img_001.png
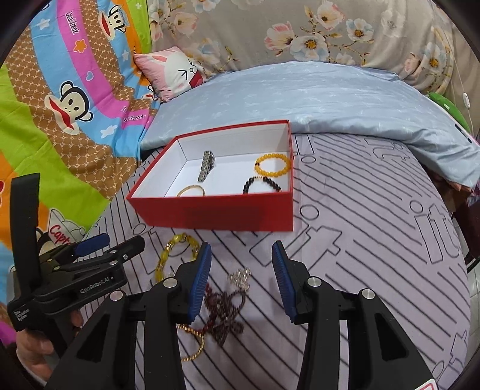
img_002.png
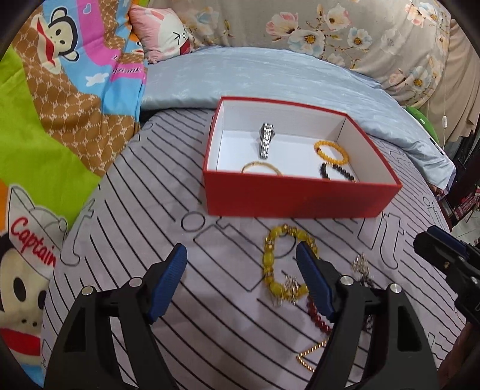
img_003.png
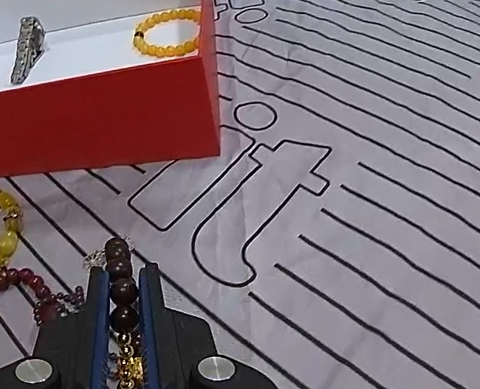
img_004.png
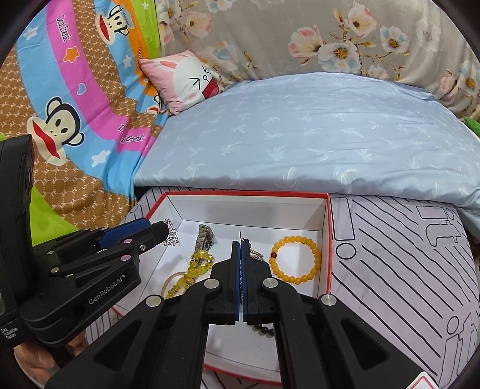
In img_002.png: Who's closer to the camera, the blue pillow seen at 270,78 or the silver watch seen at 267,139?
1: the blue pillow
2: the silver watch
2
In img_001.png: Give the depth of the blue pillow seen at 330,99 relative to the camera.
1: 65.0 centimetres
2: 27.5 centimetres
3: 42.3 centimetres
3
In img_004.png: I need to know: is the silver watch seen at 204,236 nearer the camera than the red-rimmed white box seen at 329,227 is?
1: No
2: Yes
1
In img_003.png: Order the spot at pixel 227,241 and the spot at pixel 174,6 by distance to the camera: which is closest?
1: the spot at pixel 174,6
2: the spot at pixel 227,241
2
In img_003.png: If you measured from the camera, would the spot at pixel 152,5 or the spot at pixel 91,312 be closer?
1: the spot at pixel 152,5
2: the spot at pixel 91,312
2
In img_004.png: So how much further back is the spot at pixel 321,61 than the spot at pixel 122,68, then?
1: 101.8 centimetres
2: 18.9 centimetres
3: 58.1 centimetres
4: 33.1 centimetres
2
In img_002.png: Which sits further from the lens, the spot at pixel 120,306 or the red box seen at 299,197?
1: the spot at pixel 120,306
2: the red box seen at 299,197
2
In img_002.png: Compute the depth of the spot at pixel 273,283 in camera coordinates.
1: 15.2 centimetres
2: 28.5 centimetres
1
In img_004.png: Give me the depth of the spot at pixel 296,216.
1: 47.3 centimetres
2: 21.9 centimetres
2
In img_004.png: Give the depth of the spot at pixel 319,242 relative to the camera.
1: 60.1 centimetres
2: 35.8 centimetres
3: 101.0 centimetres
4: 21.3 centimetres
4
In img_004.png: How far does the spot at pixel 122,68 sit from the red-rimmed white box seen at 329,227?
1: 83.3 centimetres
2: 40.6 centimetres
1
